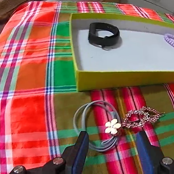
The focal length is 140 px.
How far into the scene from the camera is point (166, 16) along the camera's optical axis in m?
0.36

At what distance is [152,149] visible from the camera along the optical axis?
0.08 metres

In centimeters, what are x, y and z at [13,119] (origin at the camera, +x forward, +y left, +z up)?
(13.4, 8.2, -3.3)

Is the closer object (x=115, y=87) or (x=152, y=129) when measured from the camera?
(x=152, y=129)

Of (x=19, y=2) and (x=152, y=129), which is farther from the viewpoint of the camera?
(x=19, y=2)

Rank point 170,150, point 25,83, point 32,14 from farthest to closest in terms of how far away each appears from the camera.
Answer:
point 32,14
point 25,83
point 170,150

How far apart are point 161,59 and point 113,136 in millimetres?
166

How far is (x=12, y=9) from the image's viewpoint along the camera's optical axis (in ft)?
1.16

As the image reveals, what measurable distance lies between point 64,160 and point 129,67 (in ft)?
0.52

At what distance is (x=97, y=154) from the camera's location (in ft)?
0.40

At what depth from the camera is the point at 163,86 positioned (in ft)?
0.58

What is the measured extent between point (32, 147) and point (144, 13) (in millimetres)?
401

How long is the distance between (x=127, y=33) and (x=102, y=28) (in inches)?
1.99

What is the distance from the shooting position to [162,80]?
17.1 cm

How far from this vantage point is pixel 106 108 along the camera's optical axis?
152 millimetres

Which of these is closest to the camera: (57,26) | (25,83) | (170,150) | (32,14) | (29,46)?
(170,150)

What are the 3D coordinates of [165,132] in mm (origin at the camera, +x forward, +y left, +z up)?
(137, -92, -53)

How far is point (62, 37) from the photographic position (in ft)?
0.74

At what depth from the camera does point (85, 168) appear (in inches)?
4.47

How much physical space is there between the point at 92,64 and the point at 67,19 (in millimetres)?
149

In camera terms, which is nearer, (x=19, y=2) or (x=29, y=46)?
(x=29, y=46)

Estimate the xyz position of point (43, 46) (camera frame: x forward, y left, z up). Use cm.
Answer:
(20.8, 7.1, 6.4)

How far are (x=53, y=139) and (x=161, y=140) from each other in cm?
11.8
